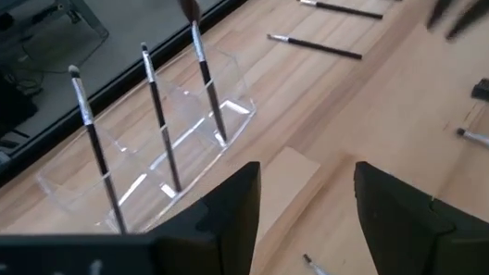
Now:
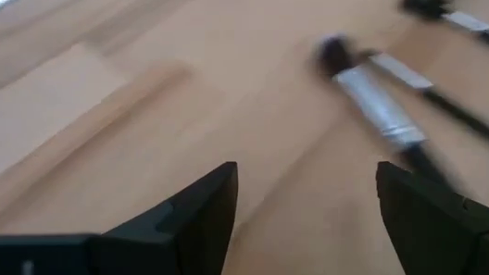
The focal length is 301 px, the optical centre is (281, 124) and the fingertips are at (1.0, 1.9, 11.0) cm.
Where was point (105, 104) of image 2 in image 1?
[310, 182]
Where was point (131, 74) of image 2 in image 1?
[321, 161]
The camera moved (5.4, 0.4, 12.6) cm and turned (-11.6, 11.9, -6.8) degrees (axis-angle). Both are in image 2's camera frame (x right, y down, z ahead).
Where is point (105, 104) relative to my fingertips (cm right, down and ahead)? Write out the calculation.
Same point in image 1: (310, 182)
Lens distortion: small
Corrected for the turn = (310, 182) rotated by (11.6, -11.9, 6.8) degrees = (244, 120)
Parallax in x = 244 - 105 = 139 px
Pixels from centre = 244 - 281 = -37 px
Depth = (focal length * move right - pixels from centre * move ahead) / parallax = (301 * 5.4 - (-37) * 12.6) / 139 = (1625.4 - (-466.2)) / 139 = 2091.6 / 139 = 15.0 cm
Right of the camera = (x - centre x) * depth / focal length = (105 - 281) * 15.0 / 301 = -8.8 cm
Down from the camera = (y - centre y) * depth / focal length = (104 - 124) * 15.0 / 301 = -1.0 cm
From the fingertips = (right, down, depth) - fingertips = (-8.8, -1.0, 15.0) - (1.0, 1.9, 11.0) = (-9.8, -2.9, 4.0) cm
If I closed now, would that point be between the fingertips? no
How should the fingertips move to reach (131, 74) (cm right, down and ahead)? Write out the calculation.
Same point in image 1: (321, 161)
Lens distortion: small
Corrected for the turn = (321, 161) rotated by (11.6, -11.9, 6.8) degrees = (257, 100)
Parallax in x = 257 - 131 = 126 px
Pixels from centre = 257 - 281 = -24 px
Depth = (focal length * move right - pixels from centre * move ahead) / parallax = (301 * 5.4 - (-24) * 12.6) / 126 = (1625.4 - (-302.4)) / 126 = 1927.8 / 126 = 15.3 cm
Right of the camera = (x - centre x) * depth / focal length = (131 - 281) * 15.3 / 301 = -7.6 cm
Down from the camera = (y - centre y) * depth / focal length = (74 - 124) * 15.3 / 301 = -2.5 cm
From the fingertips = (right, down, depth) - fingertips = (-7.6, -2.5, 15.3) - (1.0, 1.9, 11.0) = (-8.6, -4.4, 4.3) cm
If I closed now, would that point be between the fingertips? no
